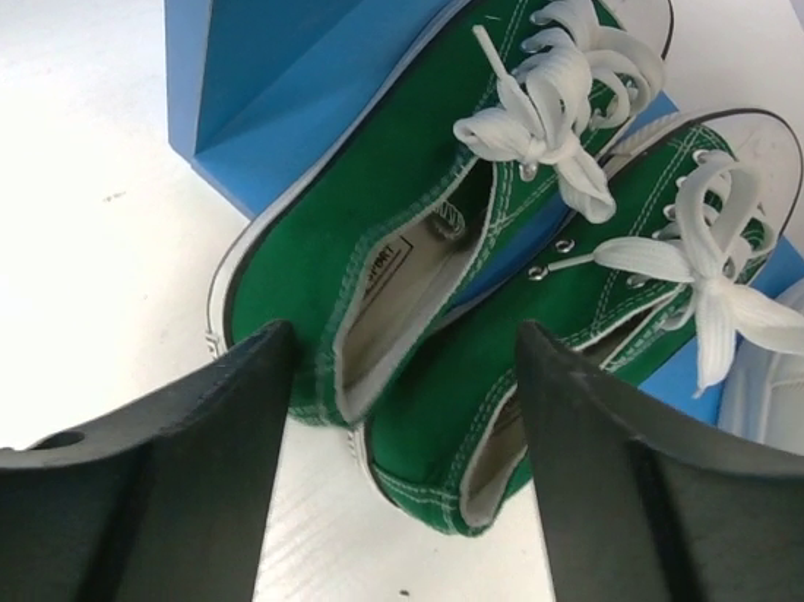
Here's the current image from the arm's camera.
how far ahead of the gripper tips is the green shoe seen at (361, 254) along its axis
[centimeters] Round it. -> 2 centimetres.
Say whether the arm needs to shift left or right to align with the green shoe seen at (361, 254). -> Left.
